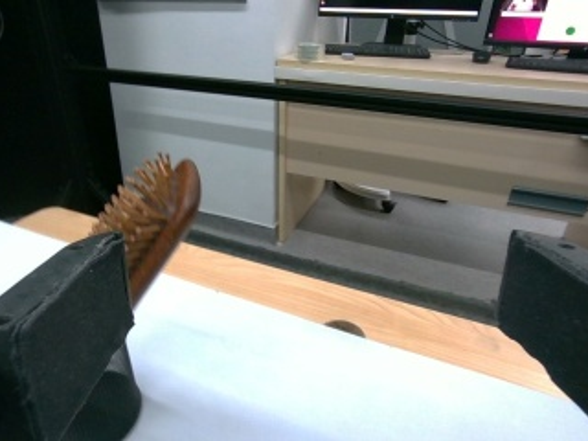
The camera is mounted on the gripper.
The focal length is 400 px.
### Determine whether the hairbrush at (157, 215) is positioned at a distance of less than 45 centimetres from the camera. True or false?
true

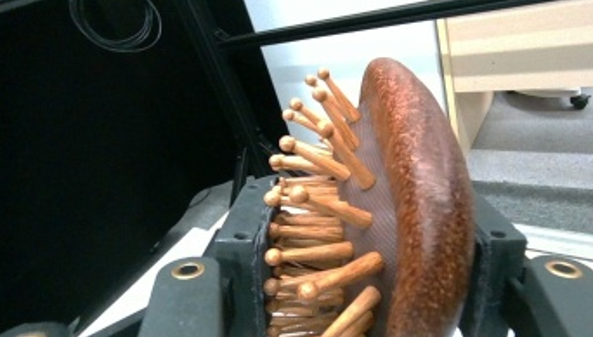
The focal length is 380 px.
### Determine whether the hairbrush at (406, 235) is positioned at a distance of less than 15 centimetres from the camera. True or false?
true

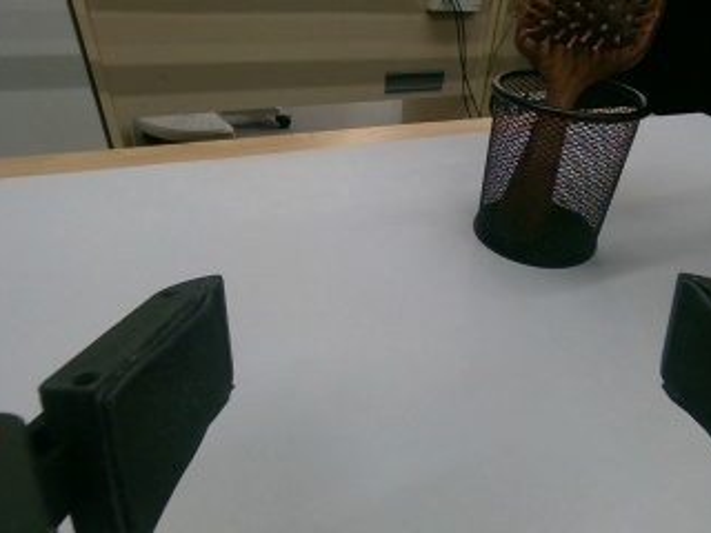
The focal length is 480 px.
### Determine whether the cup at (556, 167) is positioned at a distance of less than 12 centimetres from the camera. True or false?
false

